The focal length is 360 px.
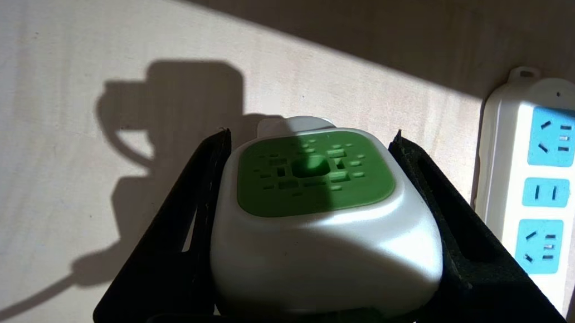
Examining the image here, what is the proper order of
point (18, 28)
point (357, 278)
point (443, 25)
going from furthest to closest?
point (443, 25)
point (18, 28)
point (357, 278)

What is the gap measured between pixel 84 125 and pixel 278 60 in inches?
4.17

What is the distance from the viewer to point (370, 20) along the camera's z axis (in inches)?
8.27

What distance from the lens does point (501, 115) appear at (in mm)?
217

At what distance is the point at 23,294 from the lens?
0.590ft

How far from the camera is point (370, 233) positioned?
70 millimetres

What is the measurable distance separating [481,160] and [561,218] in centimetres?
5.5

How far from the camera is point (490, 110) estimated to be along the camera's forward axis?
225mm

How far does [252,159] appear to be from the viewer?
88 millimetres

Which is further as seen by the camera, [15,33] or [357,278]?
[15,33]

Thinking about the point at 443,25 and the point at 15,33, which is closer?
the point at 15,33

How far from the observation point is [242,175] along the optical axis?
0.08 m

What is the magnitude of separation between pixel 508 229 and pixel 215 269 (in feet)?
0.66

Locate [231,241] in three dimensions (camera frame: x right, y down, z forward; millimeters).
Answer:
(-11, 16, 71)

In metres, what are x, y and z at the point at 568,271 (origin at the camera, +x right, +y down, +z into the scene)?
(0.199, 0.078, 0.259)

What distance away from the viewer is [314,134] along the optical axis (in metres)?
0.10

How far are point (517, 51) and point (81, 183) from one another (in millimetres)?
271
